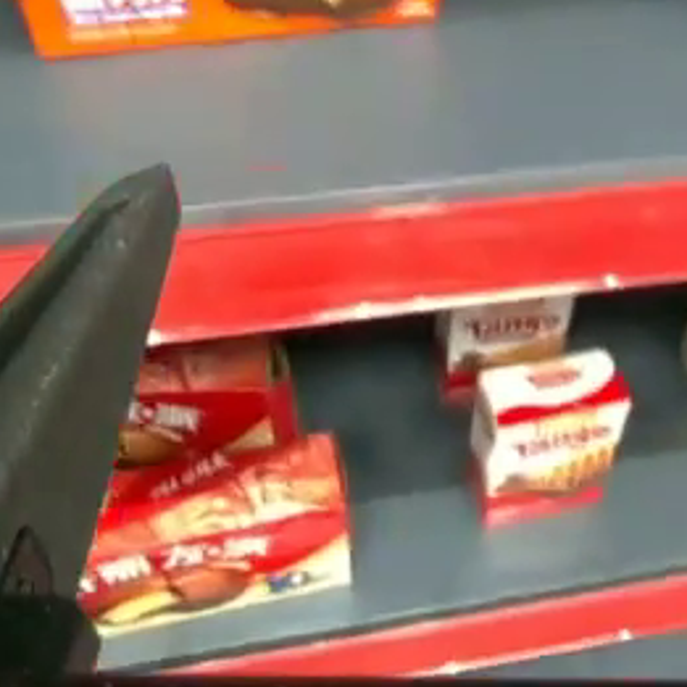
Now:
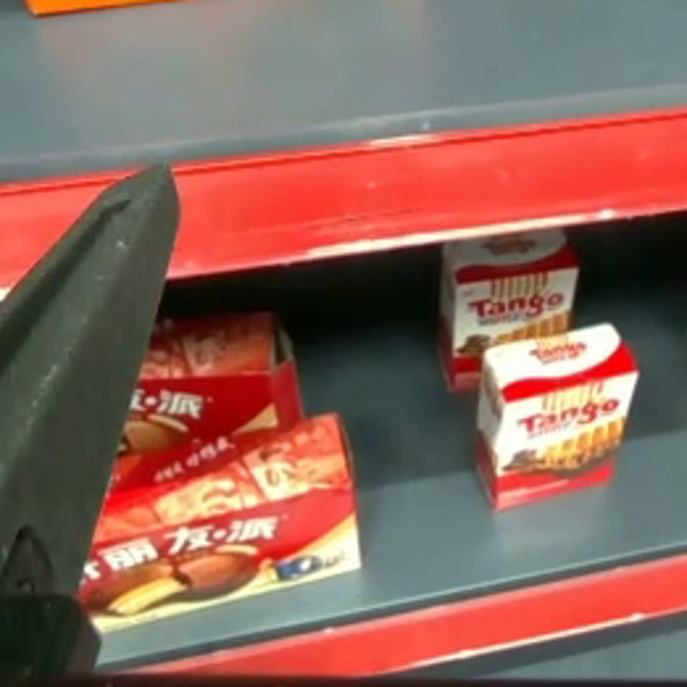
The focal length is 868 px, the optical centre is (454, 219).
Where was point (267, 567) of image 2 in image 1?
[259, 581]
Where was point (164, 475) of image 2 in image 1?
[160, 491]
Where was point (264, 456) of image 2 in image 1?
[259, 475]
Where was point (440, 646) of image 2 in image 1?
[430, 658]
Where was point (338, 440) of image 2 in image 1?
[332, 461]
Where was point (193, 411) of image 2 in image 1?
[189, 424]
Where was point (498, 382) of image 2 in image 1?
[492, 406]
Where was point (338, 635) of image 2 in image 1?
[329, 648]
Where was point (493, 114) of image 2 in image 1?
[500, 184]
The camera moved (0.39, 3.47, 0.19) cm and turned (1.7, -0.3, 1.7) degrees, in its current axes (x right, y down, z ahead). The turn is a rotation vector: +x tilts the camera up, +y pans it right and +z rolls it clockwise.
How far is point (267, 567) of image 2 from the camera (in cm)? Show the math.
Same point in image 1: (259, 581)
Lens distortion: small
Without the rotation = (259, 581) rotated by (-1.7, 0.3, -1.7) degrees = (273, 617)
Parallax in y = 617 - 567 = 50 px
Pixels from centre = 617 - 219 = 398 px
Depth = (focal length * move down - pixels from centre * move ahead) / parallax = (868 * 3.47 - 398 * 0.19) / 50 = (3011.96 - 75.62) / 50 = 2936.34 / 50 = 58.7 cm
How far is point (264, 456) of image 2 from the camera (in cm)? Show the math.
Same point in image 1: (259, 475)
Lens distortion: small
Without the rotation = (259, 475) rotated by (-1.7, 0.3, -1.7) degrees = (270, 509)
Parallax in y = 509 - 456 = 53 px
Pixels from centre = 509 - 219 = 290 px
Depth = (focal length * move down - pixels from centre * move ahead) / parallax = (868 * 3.47 - 290 * 0.19) / 53 = (3011.96 - 55.1) / 53 = 2956.86 / 53 = 55.8 cm
